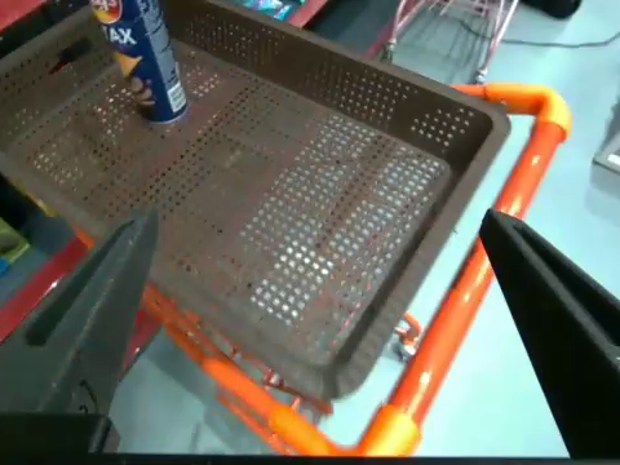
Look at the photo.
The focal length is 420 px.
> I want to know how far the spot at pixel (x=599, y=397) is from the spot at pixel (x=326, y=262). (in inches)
Best guess: 13.9 in.
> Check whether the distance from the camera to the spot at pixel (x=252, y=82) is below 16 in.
nope
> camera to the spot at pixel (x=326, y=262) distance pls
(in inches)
Somewhere near 16.9 in.
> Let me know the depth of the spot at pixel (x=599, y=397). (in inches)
The spot at pixel (x=599, y=397) sits about 3.1 in away.
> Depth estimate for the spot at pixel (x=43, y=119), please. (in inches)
That's 19.8 in.
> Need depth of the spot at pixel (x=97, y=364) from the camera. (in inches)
Depth: 3.2 in.
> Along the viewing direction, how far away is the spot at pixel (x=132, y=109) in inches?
Maybe 20.8 in.
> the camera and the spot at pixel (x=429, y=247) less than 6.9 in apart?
nope
